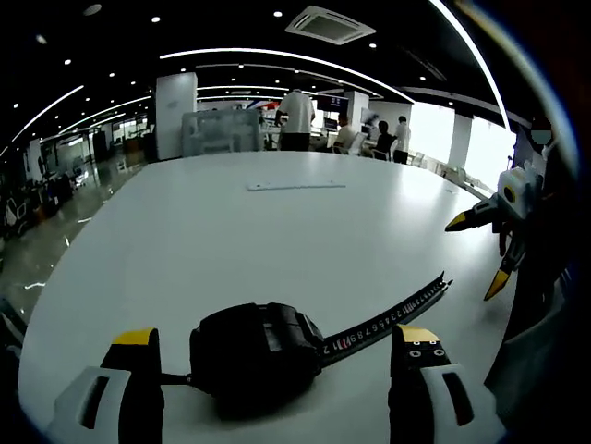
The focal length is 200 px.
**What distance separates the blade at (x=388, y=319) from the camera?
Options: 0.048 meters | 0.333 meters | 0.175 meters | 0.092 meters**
0.175 meters

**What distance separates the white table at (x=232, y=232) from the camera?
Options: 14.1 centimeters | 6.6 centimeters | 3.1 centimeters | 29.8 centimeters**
29.8 centimeters

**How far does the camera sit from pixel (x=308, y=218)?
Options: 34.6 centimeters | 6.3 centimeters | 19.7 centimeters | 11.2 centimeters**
34.6 centimeters

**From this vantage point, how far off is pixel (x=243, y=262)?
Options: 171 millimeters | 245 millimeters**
245 millimeters

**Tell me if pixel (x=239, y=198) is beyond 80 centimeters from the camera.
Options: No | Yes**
No

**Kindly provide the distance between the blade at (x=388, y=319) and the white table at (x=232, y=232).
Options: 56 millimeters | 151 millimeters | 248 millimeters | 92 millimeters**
248 millimeters

